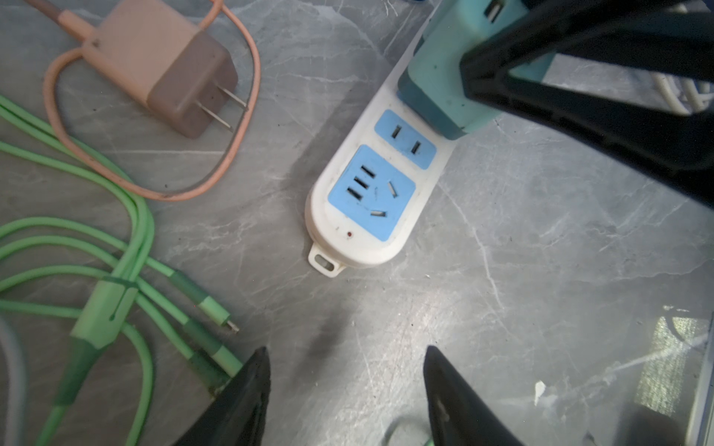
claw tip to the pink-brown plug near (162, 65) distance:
13.8 cm
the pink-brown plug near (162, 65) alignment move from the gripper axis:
left: 8.0 cm, then up: 9.4 cm
